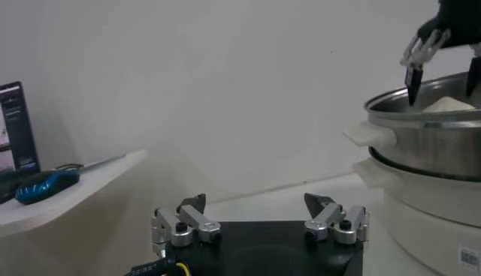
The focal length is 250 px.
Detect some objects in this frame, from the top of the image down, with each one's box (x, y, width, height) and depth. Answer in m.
1. metal steamer basket: [345, 73, 136, 109]; 0.298 m
2. laptop: [0, 82, 41, 120]; 0.659 m
3. blue computer mouse: [15, 170, 65, 35]; 0.392 m

